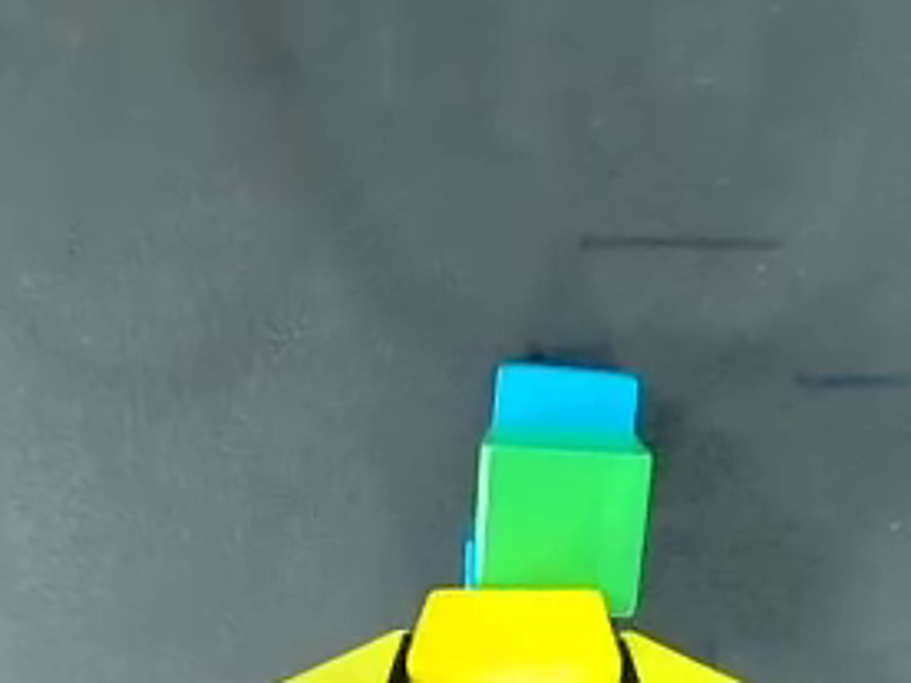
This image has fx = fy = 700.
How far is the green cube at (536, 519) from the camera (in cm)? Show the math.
True size ≈ 3.0 cm
Edges: (475, 514), (646, 529)
Size in pixels = √((646 − 475)² + (529 − 514)²) = 172 px
Distance from the camera = focal length × true size ÷ size in pixels = 700 × 3.0 ÷ 172 = 12.2 cm
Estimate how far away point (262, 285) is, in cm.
17.2
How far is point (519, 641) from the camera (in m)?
0.095
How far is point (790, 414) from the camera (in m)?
0.176
